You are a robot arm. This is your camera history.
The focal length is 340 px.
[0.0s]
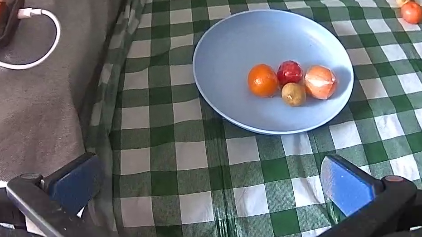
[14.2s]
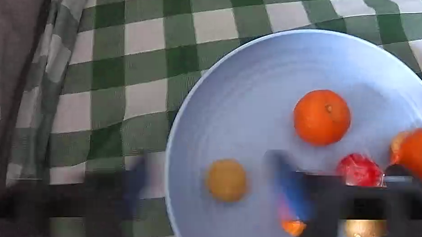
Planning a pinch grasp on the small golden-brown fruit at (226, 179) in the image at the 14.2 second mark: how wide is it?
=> Around 26 millimeters across.
